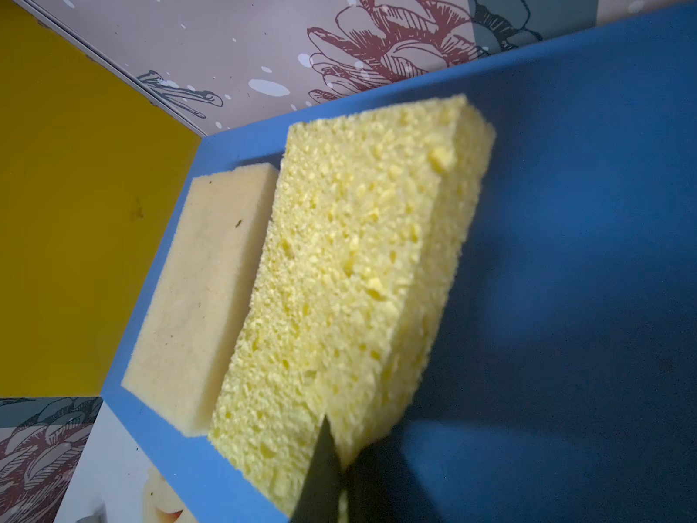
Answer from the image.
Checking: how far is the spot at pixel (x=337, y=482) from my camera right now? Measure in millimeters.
The spot at pixel (x=337, y=482) sits about 68 millimeters away.
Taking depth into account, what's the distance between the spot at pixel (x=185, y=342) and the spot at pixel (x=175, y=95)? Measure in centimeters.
~53.8 centimeters
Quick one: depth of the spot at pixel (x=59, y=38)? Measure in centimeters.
17.3 centimeters, roughly.
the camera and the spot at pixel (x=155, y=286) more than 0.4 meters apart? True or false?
false
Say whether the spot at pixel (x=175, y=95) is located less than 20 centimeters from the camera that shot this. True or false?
false
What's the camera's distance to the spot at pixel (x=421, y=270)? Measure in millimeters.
Approximately 76 millimeters.
